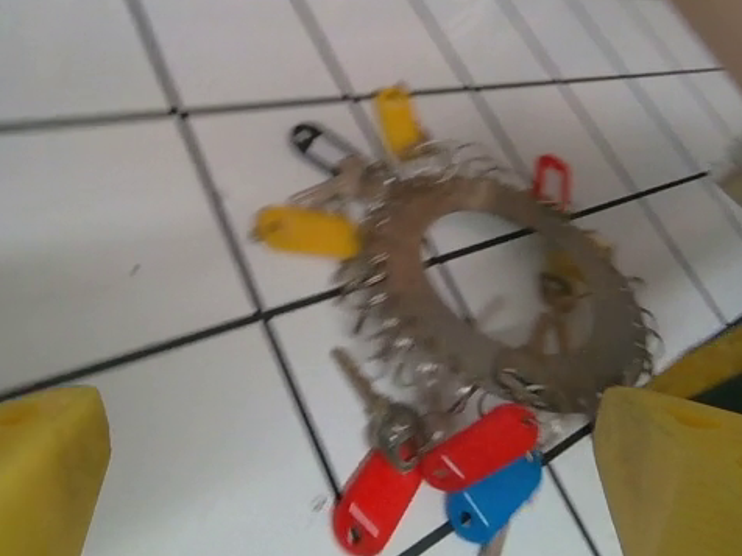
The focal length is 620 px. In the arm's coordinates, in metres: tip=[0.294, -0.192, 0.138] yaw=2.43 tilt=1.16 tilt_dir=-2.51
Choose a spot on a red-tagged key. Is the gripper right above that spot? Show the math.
Red-tagged key: at (499, 438)
Going straight down, the gripper lands at: (148, 531)
Gap right in the image ≈ 0.116 m
Gap up in the image ≈ 0.034 m
Image right, in the arm's axes = (cos(yaw), sin(yaw)) = (cos(2.43), sin(2.43)) = (-0.757, 0.653)
Image up, in the arm's axes = (-sin(yaw), cos(yaw)) = (-0.653, -0.757)
Move = gap right · image right + gap up · image up = 0.116 · (-0.757, 0.653) + 0.034 · (-0.653, -0.757) = (-0.110, 0.050) m
New position = tip + move = (0.294, -0.192) + (-0.110, 0.050) = (0.184, -0.142) m
Distance to move = √((-0.110)² + 0.050²) = 0.121 m
Lined up (within 0.02 m)? 0.121 ≥ 0.02, so no
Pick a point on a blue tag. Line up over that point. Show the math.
Blue tag: at (482, 508)
Going straight down, the gripper lands at: (148, 531)
Gap right in the image ≈ 0.123 m
Gap up in the image ≈ 0.015 m
Image right, in the arm's axes = (cos(yaw), sin(yaw)) = (cos(2.43), sin(2.43)) = (-0.757, 0.653)
Image up, in the arm's axes = (-sin(yaw), cos(yaw)) = (-0.653, -0.757)
Move = gap right · image right + gap up · image up = 0.123 · (-0.757, 0.653) + 0.015 · (-0.653, -0.757) = (-0.103, 0.069) m
New position = tip + move = (0.294, -0.192) + (-0.103, 0.069) = (0.191, -0.123) m
Distance to move = √((-0.103)² + 0.069²) = 0.124 m
Lined up already (within 0.02 m)? 0.124 ≥ 0.02, so no
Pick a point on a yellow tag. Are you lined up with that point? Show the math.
Yellow tag: at (289, 228)
Going straight down, the gripper lands at: (148, 531)
Gap right in the image ≈ 0.037 m
Gap up in the image ≈ 0.119 m
Image right, in the arm's axes = (cos(yaw), sin(yaw)) = (cos(2.43), sin(2.43)) = (-0.757, 0.653)
Image up, in the arm's axes = (-sin(yaw), cos(yaw)) = (-0.653, -0.757)
Move = gap right · image right + gap up · image up = 0.037 · (-0.757, 0.653) + 0.119 · (-0.653, -0.757) = (-0.106, -0.066) m
New position = tip + move = (0.294, -0.192) + (-0.106, -0.066) = (0.188, -0.258) m
Distance to move = √((-0.106)² + (-0.066)²) = 0.125 m
Lined up (within 0.02 m)? 0.125 ≥ 0.02, so no
